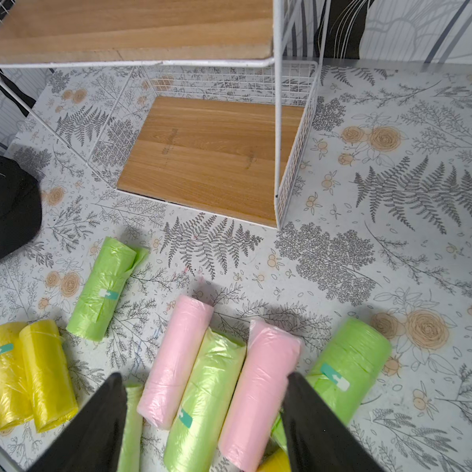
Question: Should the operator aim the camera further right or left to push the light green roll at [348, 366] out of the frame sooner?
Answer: left

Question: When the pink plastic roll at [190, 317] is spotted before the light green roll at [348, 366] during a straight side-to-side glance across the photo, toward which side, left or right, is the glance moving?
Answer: right

